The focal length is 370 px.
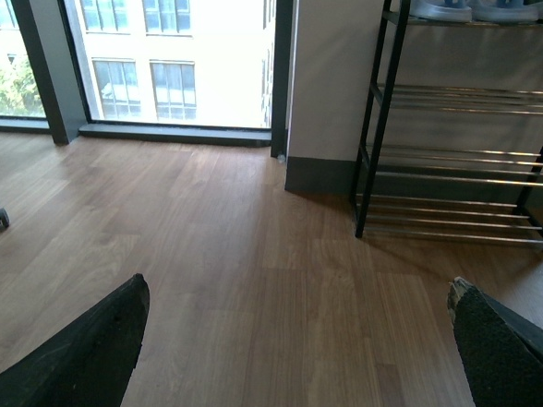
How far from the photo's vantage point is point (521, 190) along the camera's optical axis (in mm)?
1048

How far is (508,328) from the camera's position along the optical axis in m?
0.077

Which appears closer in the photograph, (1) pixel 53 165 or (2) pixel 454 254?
(2) pixel 454 254

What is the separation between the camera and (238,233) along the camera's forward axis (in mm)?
936

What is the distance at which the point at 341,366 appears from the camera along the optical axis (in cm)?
63.0

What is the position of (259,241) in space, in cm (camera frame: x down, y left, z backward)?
(9.4, 3.1, -91.1)

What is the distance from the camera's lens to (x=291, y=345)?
660 mm

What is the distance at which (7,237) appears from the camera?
0.916 meters

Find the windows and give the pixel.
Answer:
(175, 53)

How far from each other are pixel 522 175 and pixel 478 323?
112.0cm

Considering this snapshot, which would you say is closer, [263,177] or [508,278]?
[508,278]

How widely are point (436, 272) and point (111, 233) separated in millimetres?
793

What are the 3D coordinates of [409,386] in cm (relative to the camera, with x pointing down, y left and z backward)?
(30.1, -22.7, -60.3)

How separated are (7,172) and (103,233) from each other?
57.1 cm

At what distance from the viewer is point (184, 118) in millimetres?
1563

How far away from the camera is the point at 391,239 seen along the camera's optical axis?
926 mm

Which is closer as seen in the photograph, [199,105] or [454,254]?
[454,254]

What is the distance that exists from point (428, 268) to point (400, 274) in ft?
0.250
